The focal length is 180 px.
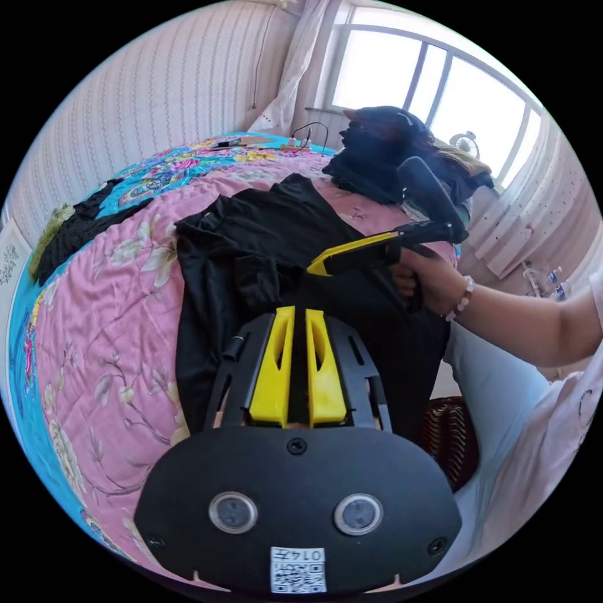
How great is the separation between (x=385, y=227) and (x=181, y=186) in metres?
0.80

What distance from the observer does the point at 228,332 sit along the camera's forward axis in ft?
0.82

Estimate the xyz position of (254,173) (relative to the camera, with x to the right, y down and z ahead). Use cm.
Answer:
(-20.0, -53.7, 57.4)

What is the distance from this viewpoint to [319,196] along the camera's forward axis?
19.61 inches

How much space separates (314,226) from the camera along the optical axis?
0.41 metres

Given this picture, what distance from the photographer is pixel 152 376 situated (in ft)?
0.64

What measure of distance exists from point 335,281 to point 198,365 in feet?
0.90

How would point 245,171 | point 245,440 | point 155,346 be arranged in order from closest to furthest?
point 245,440, point 155,346, point 245,171

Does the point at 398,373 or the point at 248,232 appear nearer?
the point at 398,373

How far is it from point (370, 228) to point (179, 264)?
1.651 feet

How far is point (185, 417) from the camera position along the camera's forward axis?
0.18 m

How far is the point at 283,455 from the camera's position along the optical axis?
4.3 centimetres

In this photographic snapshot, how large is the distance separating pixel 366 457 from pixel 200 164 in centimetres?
119.9

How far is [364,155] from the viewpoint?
50.2 centimetres

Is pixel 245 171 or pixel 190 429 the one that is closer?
pixel 190 429

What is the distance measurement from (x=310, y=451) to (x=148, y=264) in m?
0.46

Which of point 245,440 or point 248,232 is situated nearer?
point 245,440

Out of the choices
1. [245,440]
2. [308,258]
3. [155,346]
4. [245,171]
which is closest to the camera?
[245,440]

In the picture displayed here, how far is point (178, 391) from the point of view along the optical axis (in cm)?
19.4

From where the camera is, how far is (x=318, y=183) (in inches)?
23.98

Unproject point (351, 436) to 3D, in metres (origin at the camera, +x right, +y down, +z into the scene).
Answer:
(0.015, 0.042, 0.048)

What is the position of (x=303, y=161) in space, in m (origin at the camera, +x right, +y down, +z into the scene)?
(-0.008, -0.814, 0.785)

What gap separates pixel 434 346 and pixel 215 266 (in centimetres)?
48.0
